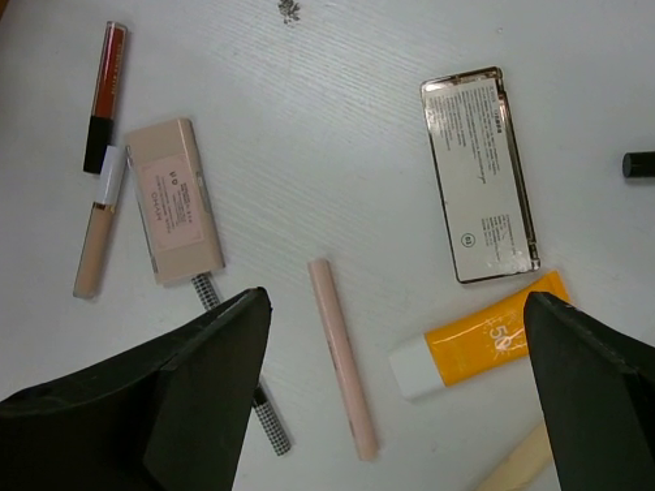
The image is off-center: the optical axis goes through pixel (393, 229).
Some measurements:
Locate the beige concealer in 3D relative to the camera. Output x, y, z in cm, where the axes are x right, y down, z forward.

(-19.9, 0.6, 34.0)

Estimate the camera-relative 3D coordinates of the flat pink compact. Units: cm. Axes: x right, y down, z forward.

(-14.4, -1.9, 33.4)

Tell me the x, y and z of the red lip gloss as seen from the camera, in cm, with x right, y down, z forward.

(-19.5, -9.4, 34.1)

